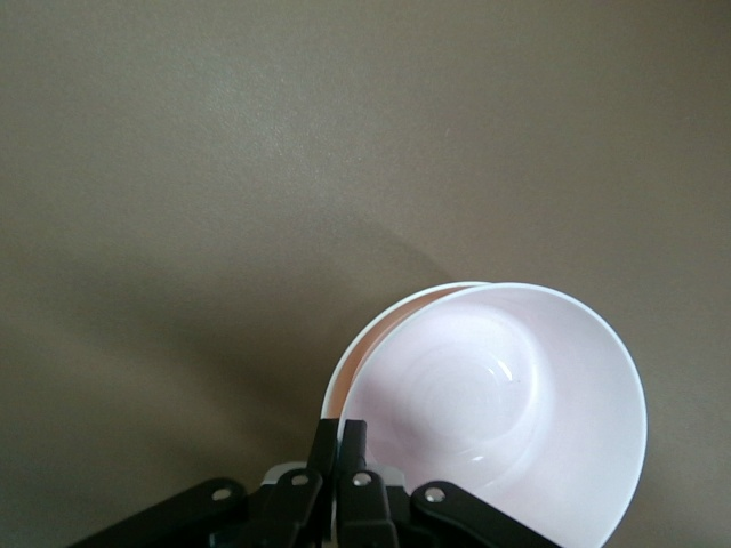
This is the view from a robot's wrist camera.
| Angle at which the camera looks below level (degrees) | 81 |
